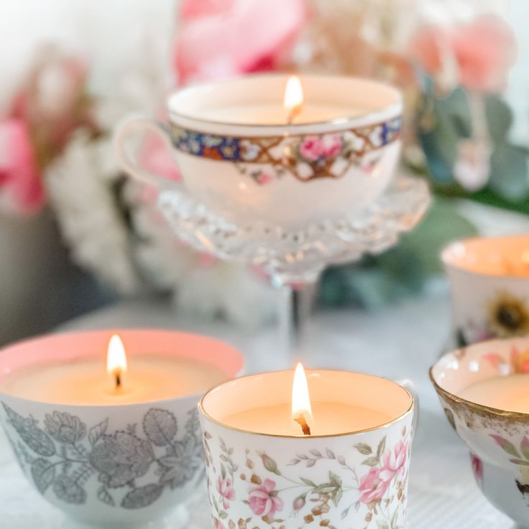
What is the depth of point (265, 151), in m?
0.807
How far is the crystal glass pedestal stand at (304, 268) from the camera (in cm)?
84.8
